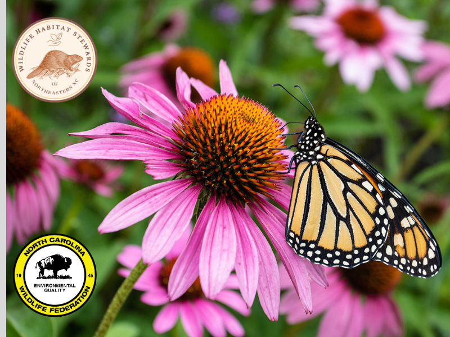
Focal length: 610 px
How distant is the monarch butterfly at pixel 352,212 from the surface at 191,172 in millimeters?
52 mm.

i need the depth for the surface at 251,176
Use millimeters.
165 mm.

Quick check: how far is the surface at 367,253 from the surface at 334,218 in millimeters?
14 mm.

